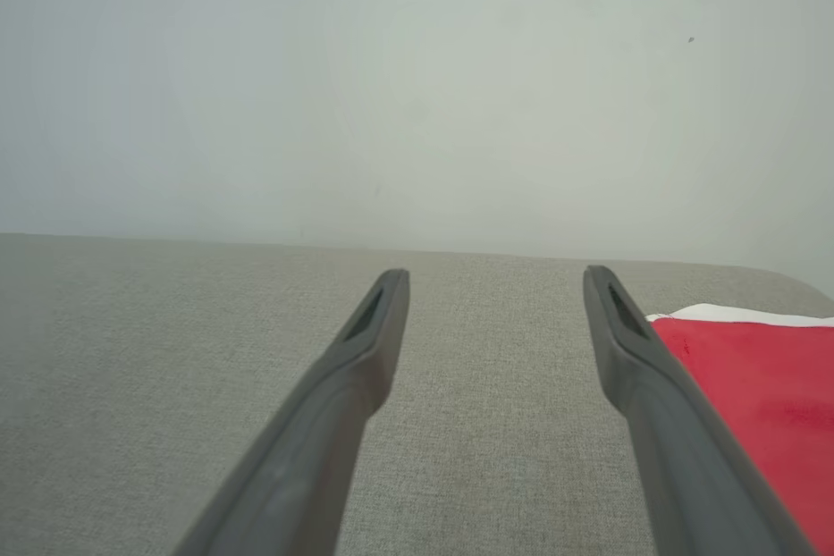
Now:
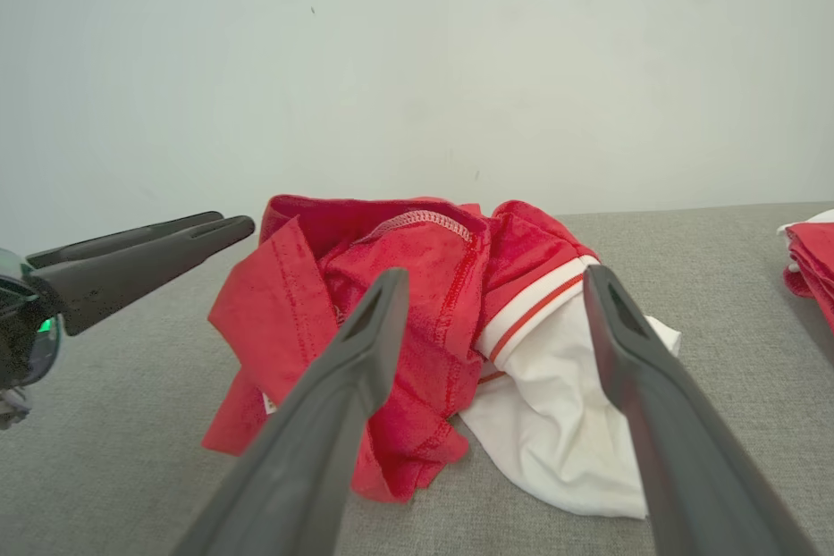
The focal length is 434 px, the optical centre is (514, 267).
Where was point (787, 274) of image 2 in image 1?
hidden
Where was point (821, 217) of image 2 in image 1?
[687, 312]
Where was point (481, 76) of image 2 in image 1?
[385, 85]
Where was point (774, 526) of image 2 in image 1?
on the gripper
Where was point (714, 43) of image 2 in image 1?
[632, 84]
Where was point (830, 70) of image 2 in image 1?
[745, 126]
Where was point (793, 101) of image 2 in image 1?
[706, 153]
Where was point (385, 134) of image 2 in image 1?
[275, 134]
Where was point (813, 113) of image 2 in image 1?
[725, 167]
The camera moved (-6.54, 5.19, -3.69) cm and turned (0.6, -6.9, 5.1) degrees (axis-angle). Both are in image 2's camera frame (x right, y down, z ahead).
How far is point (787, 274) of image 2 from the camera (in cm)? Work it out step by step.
Match in image 1: hidden, so can't triangulate
Depth ~ 28.6 cm
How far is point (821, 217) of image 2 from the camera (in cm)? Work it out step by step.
Match in image 1: (687, 312)
Lens distortion: small
Corrected for the turn = (687, 312) rotated by (-0.6, 6.9, -5.1) degrees = (755, 300)
Shift in y = 300 - 217 = 83 px
Pixels from centre = 300 - 267 = 33 px
Depth = (focal length * move down - pixels from centre * move ahead) / shift = (434 * 5.19 - 33 * (-3.69)) / 83 = (2252.46 - (-121.77)) / 83 = 2374.23 / 83 = 28.6 cm
